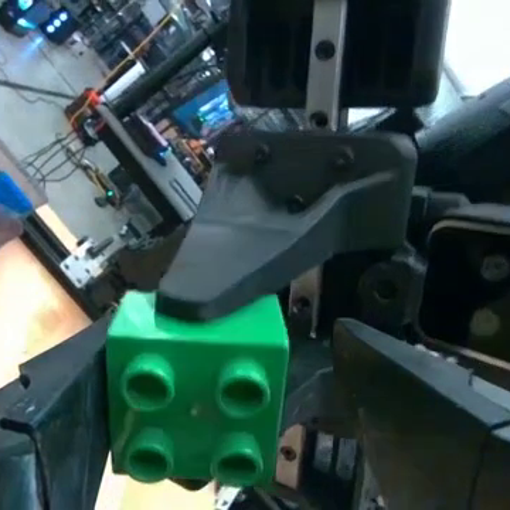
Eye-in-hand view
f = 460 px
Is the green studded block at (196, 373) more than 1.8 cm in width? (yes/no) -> yes
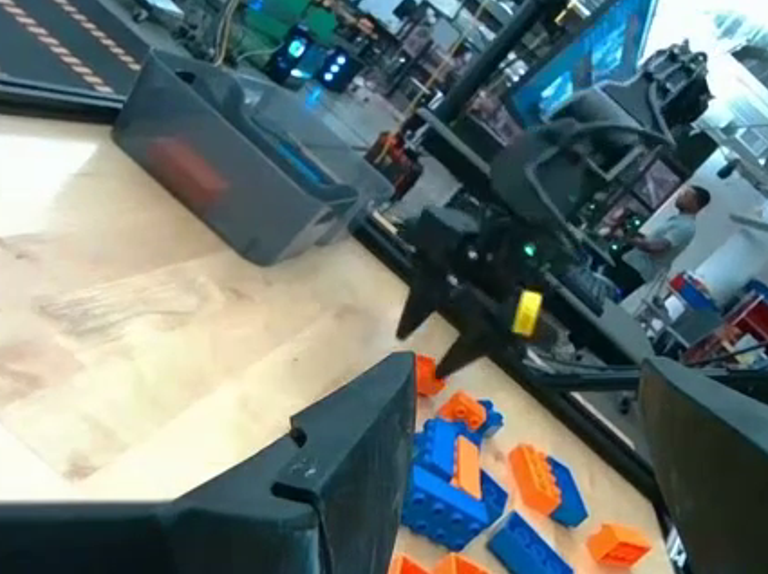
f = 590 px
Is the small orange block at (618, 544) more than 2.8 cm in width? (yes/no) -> yes
